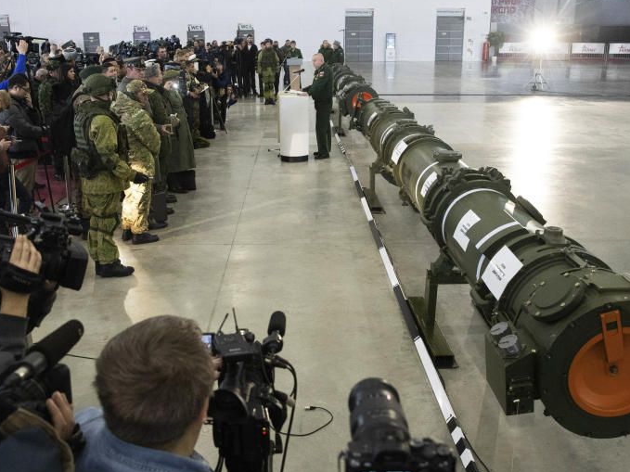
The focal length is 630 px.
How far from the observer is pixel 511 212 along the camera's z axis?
367 cm

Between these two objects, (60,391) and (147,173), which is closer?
(60,391)

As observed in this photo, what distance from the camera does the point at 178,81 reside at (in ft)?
29.4

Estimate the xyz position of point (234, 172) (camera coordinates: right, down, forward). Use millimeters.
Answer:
(-1228, -955, 9474)

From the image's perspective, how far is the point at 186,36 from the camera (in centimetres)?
2782

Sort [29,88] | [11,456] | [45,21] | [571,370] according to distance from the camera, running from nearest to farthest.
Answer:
[11,456] < [571,370] < [29,88] < [45,21]

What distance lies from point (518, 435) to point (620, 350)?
108 cm

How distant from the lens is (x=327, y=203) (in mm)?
7849

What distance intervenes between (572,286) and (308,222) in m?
4.55

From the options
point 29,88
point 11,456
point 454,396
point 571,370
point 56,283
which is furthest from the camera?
point 29,88

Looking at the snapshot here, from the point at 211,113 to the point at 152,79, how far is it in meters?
4.78

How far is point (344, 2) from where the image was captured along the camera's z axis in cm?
2870

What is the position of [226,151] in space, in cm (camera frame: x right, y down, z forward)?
(-156, -148, 1099)

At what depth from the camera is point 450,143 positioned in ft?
36.7

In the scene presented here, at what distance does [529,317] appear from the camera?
2853 mm

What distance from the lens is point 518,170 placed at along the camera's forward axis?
954cm

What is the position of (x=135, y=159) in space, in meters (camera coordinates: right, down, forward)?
(-1.72, -0.74, 5.93)

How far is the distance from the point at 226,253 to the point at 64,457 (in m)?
5.01

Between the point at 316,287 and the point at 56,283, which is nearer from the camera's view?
the point at 56,283

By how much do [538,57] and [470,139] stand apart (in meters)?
23.8

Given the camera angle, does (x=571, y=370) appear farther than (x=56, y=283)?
Yes

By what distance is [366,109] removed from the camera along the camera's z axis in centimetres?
834

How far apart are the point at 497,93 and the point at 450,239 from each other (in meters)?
15.8
